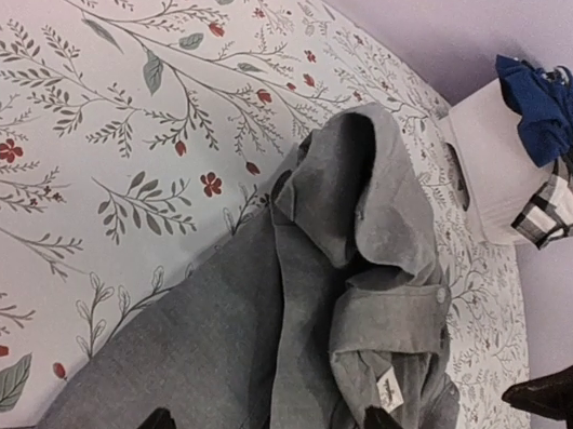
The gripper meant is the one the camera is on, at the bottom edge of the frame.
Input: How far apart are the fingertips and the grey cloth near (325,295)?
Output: about 13.0 cm
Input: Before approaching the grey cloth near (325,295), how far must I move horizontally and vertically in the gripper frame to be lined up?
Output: right 3.4 cm / down 3.7 cm
